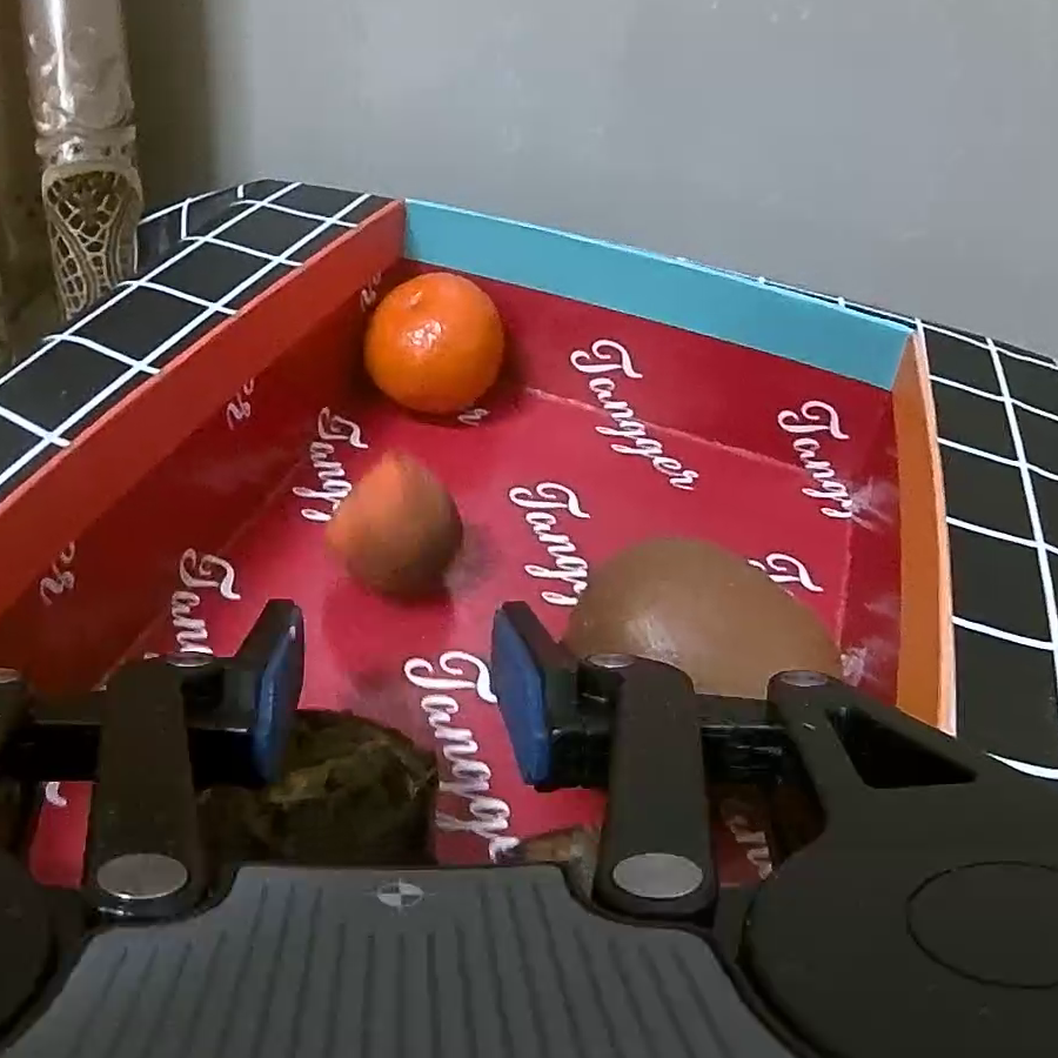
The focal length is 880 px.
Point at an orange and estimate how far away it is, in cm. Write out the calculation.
Location: (436, 339)
Edge pixels: (385, 394), (485, 294)
Size in the image = √((485 − 385)² + (394 − 294)²) = 141 px
True size ≈ 4.2 cm
Depth = focal length × true size / size in the image = 880 × 4.2 / 141 = 26.2 cm
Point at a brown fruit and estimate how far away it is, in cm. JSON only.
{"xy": [691, 604], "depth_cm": 15.4}
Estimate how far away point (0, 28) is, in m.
0.417
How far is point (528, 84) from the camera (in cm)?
41.9
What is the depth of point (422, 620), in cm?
20.9
